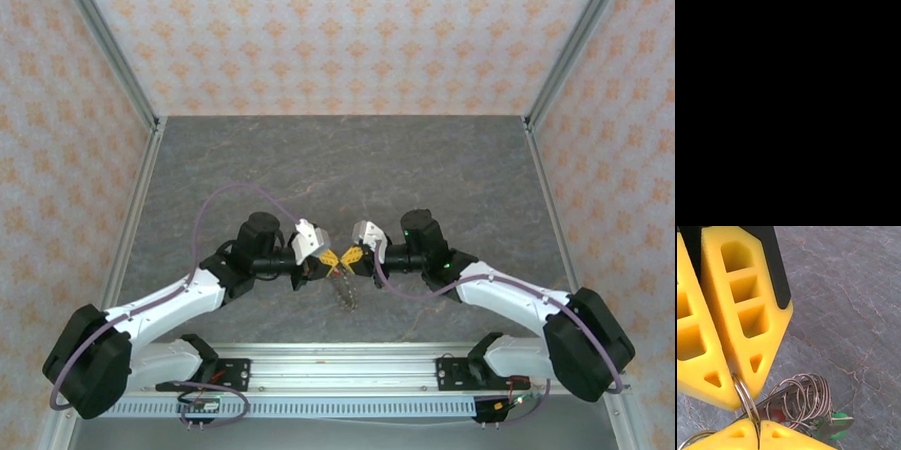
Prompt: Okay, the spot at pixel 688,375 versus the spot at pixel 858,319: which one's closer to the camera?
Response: spot at pixel 688,375

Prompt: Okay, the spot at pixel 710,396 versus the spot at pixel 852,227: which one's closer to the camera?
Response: spot at pixel 710,396

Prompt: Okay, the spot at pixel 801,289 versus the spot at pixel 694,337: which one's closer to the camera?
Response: spot at pixel 694,337

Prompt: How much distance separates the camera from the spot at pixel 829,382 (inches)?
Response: 10.9

